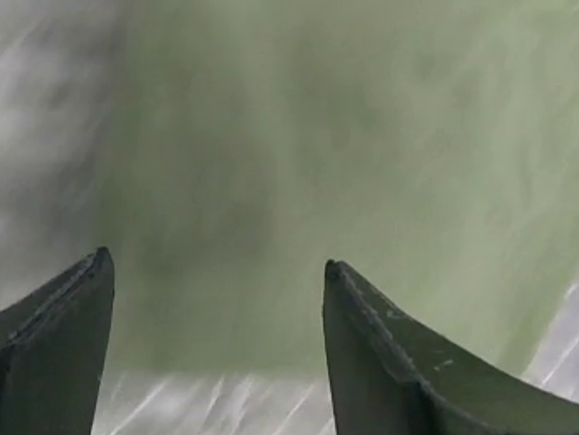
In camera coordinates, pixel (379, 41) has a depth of 23.3 cm.
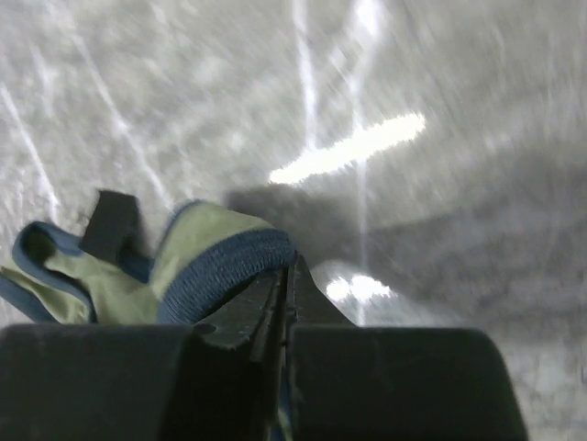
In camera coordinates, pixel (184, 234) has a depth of 15.4 cm.
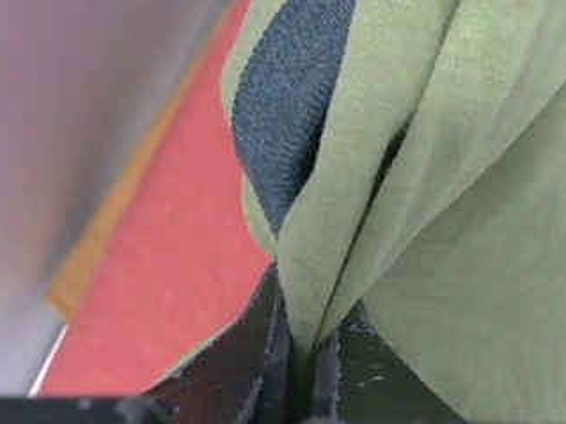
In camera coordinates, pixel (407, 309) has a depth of 17.6 cm.
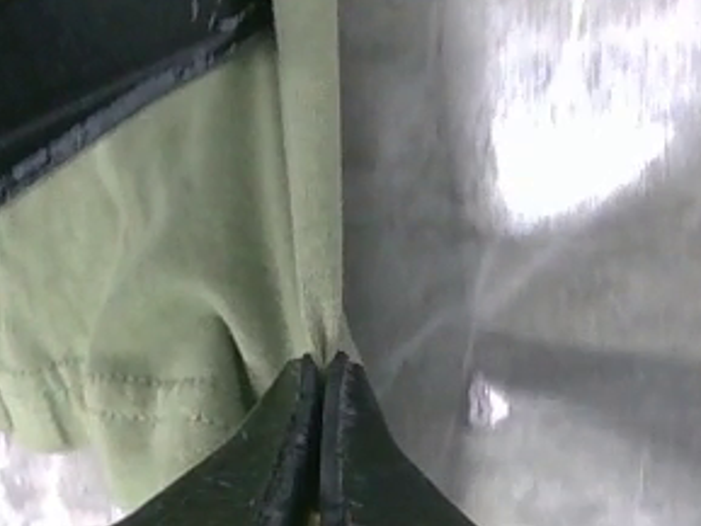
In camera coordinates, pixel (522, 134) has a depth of 14.1 cm.
